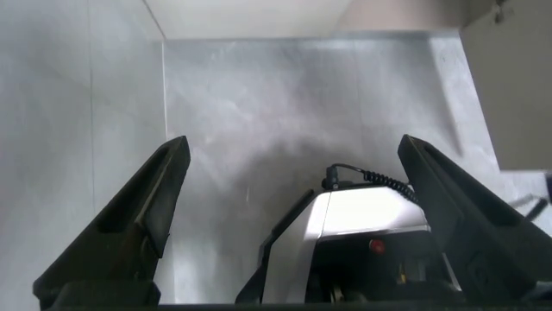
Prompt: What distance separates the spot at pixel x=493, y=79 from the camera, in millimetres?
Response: 700 mm.

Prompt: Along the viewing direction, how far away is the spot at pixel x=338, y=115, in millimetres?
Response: 838 mm.

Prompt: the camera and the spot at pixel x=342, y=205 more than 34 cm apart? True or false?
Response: True.

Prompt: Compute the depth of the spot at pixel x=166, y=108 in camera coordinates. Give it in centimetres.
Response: 77.2 cm.

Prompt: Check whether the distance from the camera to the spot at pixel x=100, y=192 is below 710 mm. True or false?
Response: True.

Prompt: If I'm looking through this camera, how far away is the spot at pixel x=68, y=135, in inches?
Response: 13.4 in.

